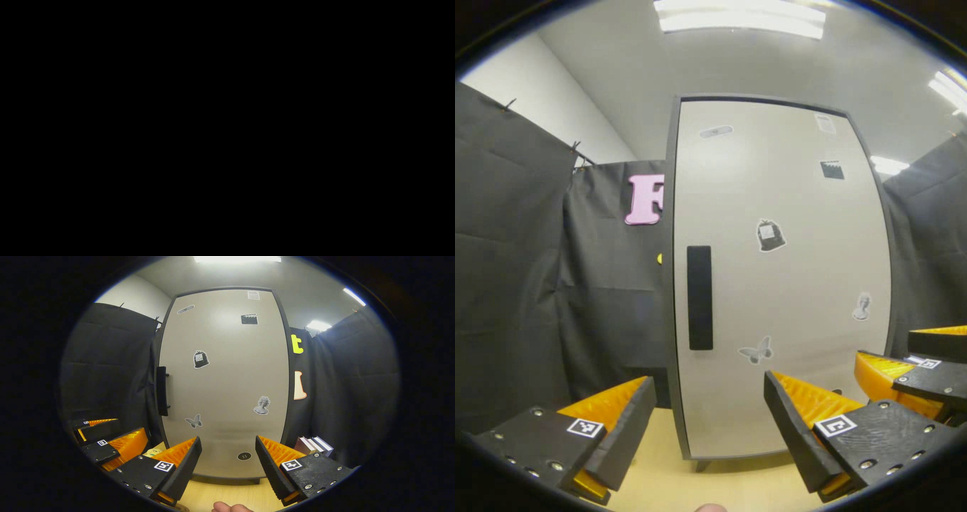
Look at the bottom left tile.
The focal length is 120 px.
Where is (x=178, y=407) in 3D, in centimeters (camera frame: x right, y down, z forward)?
(-13.5, 6.3, 28.9)

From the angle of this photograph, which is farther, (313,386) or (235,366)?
(313,386)

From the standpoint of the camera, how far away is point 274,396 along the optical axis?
0.252m

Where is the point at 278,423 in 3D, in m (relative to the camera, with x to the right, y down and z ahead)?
(0.125, 0.104, 0.254)

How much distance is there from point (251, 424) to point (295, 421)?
2.802ft

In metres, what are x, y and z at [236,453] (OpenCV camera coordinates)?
(0.025, 0.219, 0.279)

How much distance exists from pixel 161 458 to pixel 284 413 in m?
0.269

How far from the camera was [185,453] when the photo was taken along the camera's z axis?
102 millimetres

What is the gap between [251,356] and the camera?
0.833ft

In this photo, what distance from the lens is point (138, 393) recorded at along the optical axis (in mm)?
745

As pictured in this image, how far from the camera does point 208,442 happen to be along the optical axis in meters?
0.287

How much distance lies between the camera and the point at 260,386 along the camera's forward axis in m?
0.256

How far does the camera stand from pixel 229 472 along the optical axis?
0.948 feet

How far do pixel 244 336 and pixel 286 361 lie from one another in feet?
0.404

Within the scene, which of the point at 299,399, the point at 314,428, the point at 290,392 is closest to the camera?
the point at 290,392

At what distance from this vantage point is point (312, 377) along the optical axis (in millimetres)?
783

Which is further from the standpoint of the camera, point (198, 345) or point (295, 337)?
point (295, 337)

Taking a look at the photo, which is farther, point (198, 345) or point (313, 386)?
point (313, 386)

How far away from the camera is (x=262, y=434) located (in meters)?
0.263

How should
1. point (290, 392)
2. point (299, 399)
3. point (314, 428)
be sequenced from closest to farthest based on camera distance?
point (290, 392) < point (314, 428) < point (299, 399)

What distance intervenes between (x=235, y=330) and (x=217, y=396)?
19.3 centimetres

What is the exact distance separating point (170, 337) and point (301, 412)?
3.525 ft

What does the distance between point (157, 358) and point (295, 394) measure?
1098 millimetres
